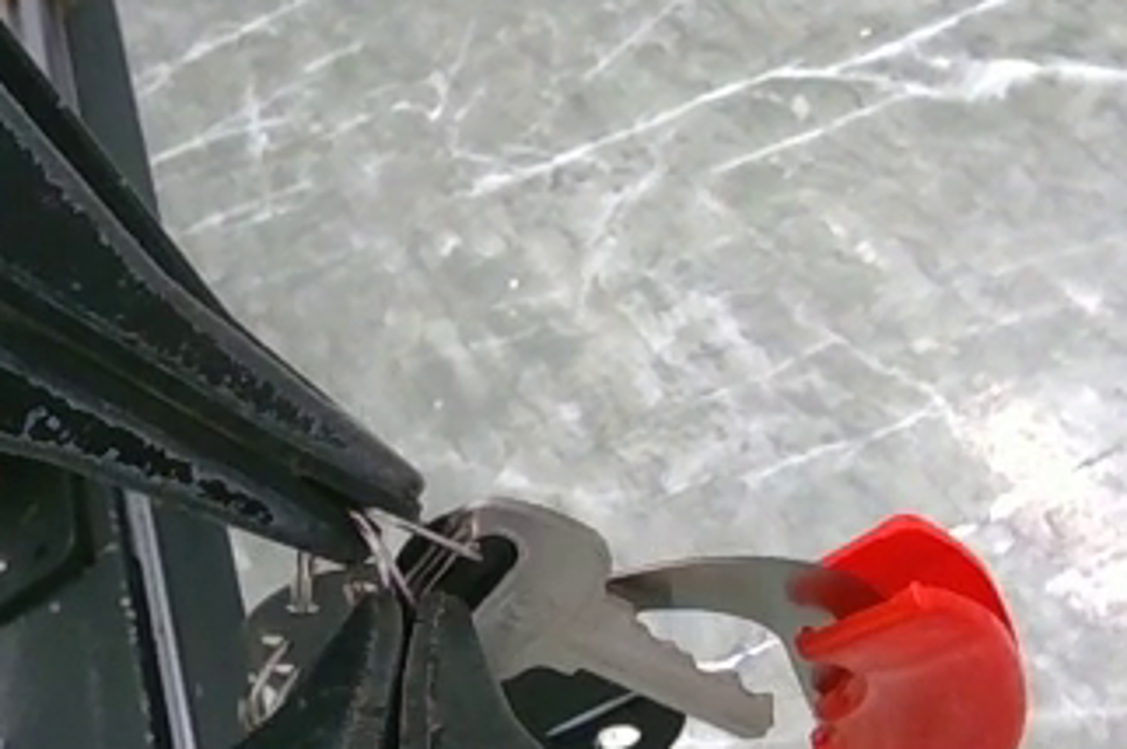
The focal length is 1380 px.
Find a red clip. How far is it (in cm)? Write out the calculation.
Position in the image: (925, 701)
Edge pixels: (820, 692), (1023, 692)
Size in the image = 1023 - 820 = 203 px
Physical size ≈ 2.6 cm
Distance = focal length × physical size / size in the image = 1380 × 2.6 / 203 = 17.7 cm
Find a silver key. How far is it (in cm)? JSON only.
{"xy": [558, 617], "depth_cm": 15.3}
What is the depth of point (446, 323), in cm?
43.3
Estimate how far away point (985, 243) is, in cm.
34.6
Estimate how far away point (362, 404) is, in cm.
43.5
